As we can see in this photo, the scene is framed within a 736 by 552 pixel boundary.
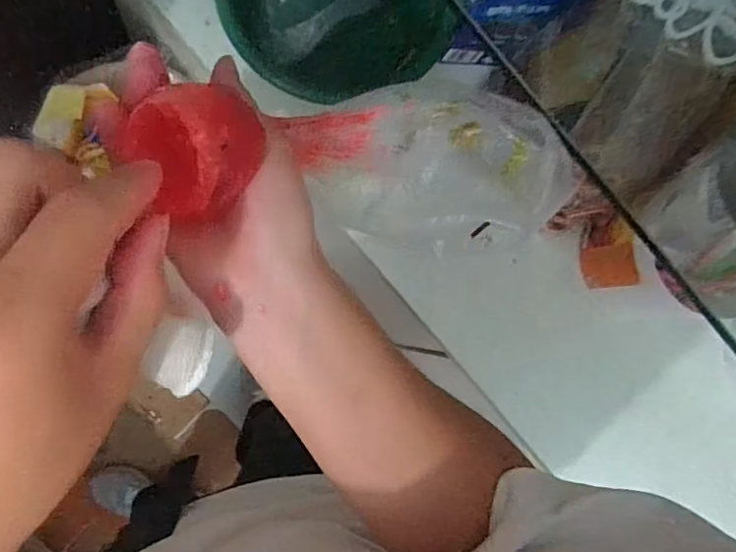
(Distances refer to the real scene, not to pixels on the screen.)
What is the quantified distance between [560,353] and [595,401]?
0.076 metres

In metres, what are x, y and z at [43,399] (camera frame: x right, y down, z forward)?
(-0.083, 0.032, 0.130)

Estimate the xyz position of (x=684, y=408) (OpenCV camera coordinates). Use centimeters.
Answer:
(39.0, 17.1, 76.6)

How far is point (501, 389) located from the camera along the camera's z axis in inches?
28.59

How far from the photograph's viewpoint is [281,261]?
9.20 inches

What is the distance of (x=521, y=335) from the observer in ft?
2.350

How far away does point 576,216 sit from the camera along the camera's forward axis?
0.668 m

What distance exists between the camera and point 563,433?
75.0cm

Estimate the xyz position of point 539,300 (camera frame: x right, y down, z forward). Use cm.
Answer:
(19.7, 3.2, 70.4)

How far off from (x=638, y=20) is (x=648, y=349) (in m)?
0.434

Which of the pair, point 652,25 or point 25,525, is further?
point 652,25

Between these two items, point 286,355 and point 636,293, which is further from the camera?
point 636,293

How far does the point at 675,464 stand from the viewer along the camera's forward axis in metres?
0.800

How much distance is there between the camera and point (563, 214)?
668mm

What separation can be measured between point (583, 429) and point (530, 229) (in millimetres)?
270

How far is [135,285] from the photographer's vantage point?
163 millimetres

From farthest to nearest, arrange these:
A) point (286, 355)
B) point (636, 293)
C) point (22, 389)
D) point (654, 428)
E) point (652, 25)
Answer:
point (654, 428), point (636, 293), point (652, 25), point (286, 355), point (22, 389)

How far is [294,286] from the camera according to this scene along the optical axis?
23.7 cm

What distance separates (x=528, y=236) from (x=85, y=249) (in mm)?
606

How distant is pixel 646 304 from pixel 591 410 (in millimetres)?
150

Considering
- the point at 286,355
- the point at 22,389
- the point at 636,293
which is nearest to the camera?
the point at 22,389

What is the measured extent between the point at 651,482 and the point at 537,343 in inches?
11.99

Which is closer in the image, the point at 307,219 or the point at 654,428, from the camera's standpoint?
the point at 307,219
